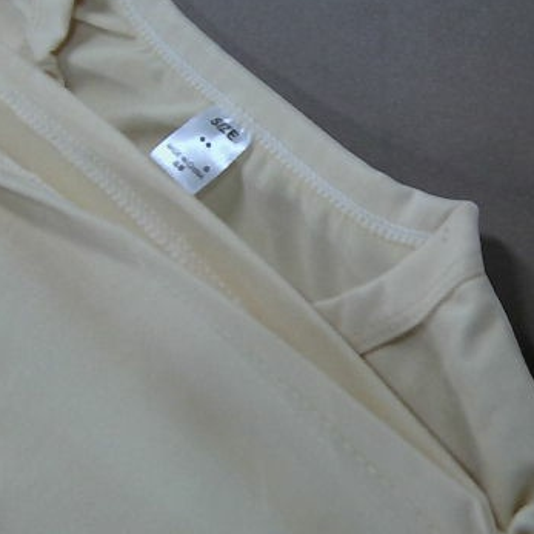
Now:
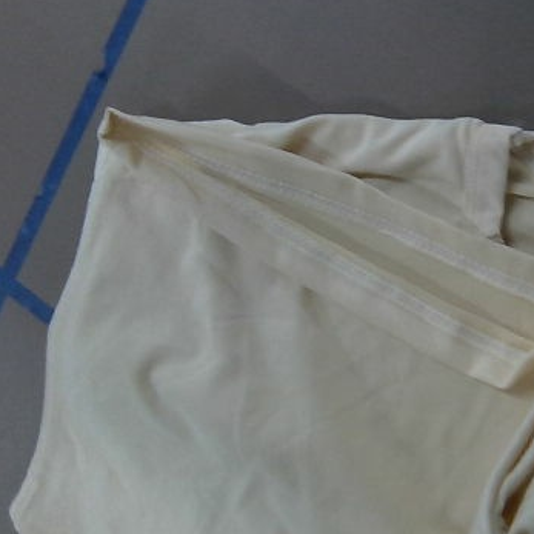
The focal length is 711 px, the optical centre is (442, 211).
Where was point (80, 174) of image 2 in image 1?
out of view
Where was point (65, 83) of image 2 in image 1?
out of view
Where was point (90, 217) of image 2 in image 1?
out of view
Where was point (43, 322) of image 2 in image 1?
out of view
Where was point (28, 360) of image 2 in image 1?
out of view
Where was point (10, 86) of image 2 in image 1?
out of view
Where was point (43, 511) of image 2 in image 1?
out of view
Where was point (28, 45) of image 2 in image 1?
out of view
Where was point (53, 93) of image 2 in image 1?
out of view
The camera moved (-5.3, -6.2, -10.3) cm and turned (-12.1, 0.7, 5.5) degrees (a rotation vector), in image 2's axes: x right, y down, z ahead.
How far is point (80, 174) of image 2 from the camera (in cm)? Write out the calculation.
In image 1: out of view, so can't triangulate
Estimated depth ≈ 36.7 cm
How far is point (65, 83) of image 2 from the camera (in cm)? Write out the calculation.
In image 1: out of view, so can't triangulate
Estimated depth ≈ 36.4 cm
